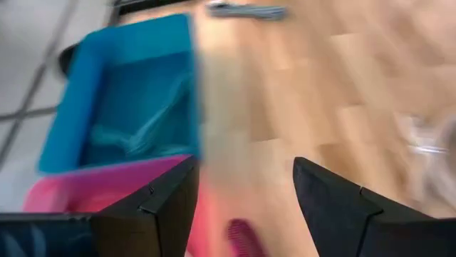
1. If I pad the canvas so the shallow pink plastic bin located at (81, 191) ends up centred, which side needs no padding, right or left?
Right.
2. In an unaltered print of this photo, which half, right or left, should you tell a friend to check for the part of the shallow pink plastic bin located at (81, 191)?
Left.
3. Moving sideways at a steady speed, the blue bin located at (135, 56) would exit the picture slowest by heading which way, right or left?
Right.
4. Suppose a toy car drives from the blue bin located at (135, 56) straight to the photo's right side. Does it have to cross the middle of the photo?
Yes.
